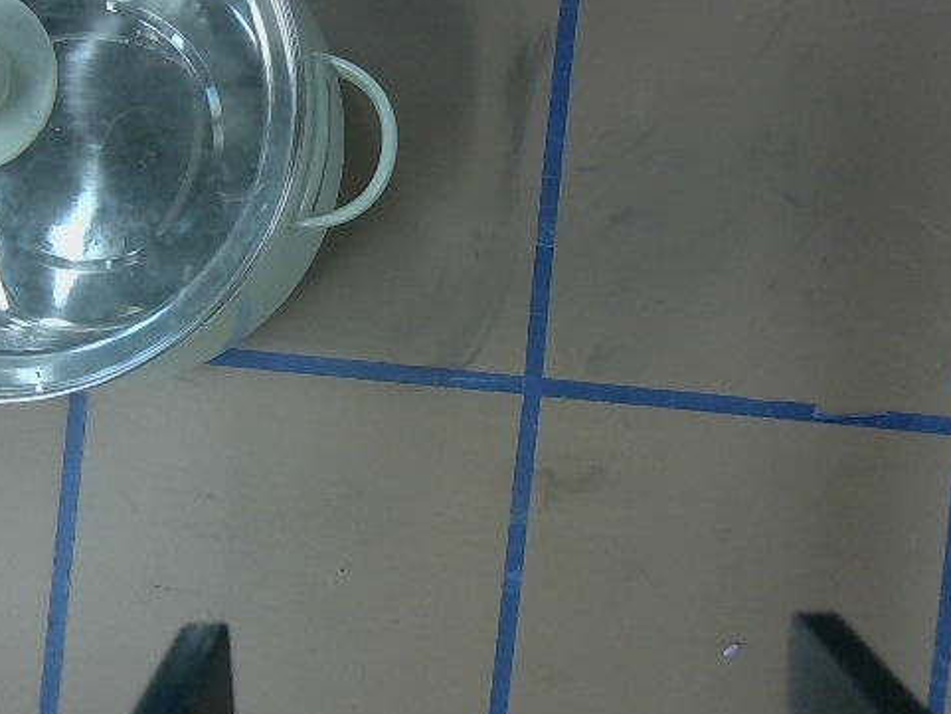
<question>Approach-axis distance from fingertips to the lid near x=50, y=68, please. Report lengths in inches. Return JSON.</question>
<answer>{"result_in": 7.1}</answer>
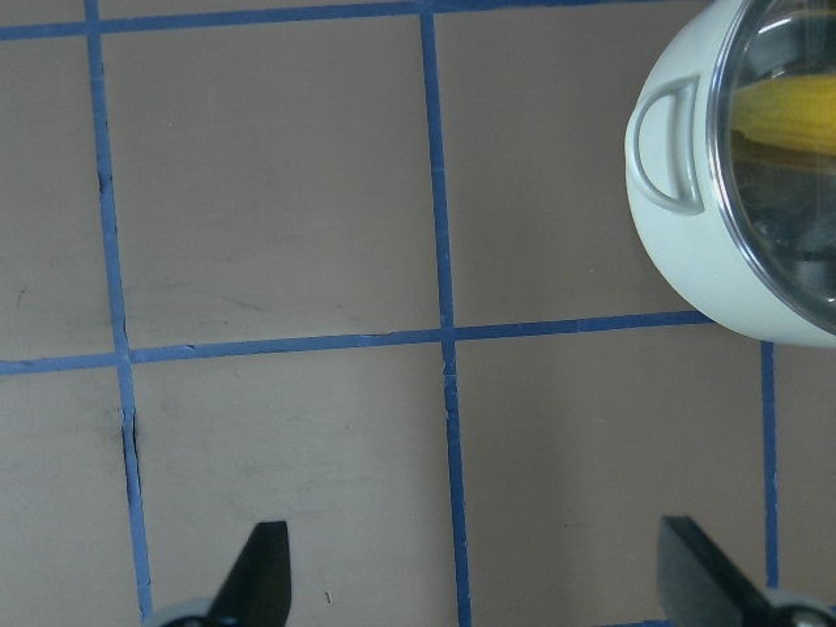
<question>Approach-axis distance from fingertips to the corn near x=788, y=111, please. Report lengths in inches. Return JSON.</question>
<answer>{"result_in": 8.5}</answer>
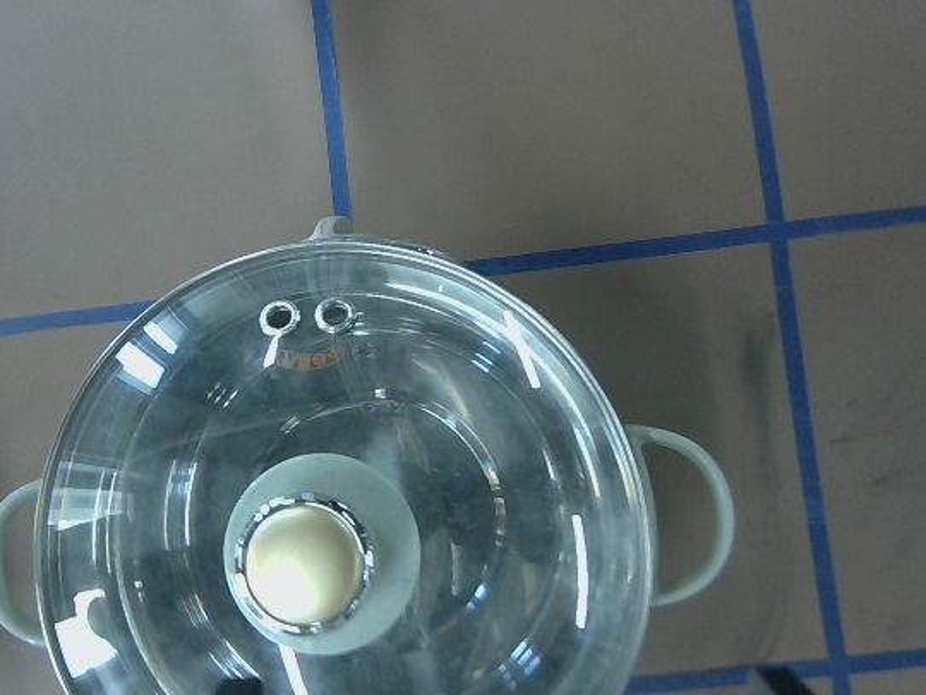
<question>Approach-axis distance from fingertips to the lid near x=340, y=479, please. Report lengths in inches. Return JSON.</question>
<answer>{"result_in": 4.5}</answer>
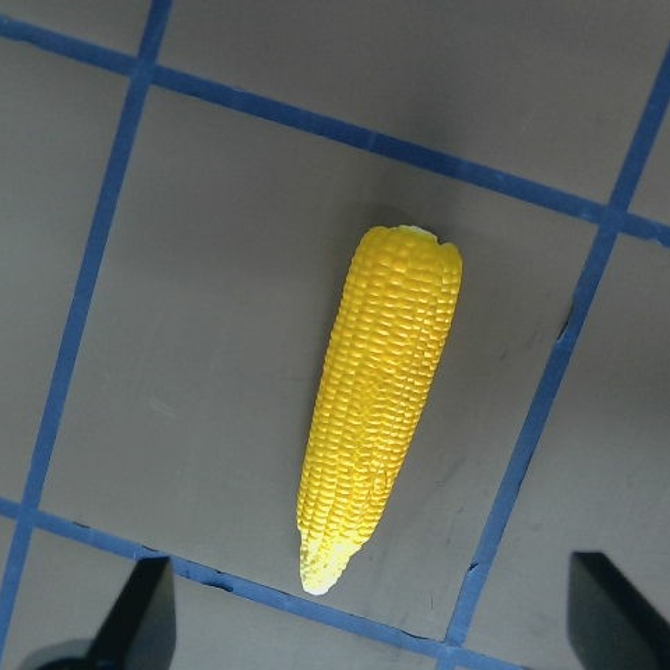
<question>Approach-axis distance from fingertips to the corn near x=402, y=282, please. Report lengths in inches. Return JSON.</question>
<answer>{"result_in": 4.8}</answer>
